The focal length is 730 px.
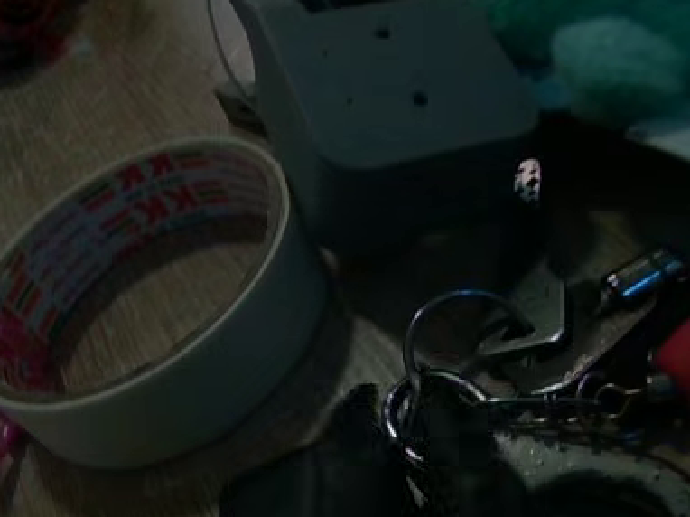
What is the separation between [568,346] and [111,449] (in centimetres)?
9.3

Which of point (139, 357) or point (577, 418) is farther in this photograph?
point (139, 357)

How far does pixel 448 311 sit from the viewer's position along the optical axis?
5.95 inches

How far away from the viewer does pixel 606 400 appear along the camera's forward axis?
0.118 m

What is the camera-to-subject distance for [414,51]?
0.506 feet

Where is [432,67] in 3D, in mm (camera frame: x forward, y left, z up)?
(152, -18, 39)

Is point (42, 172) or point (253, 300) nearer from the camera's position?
point (253, 300)

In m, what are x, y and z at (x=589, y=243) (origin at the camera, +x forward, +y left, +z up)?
(0.151, -0.051, 0.003)

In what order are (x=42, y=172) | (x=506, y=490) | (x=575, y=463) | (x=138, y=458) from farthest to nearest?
(x=42, y=172) → (x=138, y=458) → (x=575, y=463) → (x=506, y=490)

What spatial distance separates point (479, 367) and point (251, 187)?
0.261 feet

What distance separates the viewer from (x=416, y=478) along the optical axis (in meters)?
0.095

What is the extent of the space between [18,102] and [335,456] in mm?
288

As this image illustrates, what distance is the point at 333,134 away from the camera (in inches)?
5.50

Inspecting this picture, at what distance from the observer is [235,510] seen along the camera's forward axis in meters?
0.125

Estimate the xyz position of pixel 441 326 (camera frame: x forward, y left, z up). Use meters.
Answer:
(0.149, -0.020, -0.014)

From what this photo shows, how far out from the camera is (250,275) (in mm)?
143

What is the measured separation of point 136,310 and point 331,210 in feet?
0.229

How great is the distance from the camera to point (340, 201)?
0.144 meters

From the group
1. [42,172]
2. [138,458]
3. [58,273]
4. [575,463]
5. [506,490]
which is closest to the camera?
[506,490]

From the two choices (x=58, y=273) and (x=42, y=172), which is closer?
(x=58, y=273)

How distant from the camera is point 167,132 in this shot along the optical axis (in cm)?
24.9

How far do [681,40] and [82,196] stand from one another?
0.477 ft

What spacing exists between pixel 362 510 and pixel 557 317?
0.075m
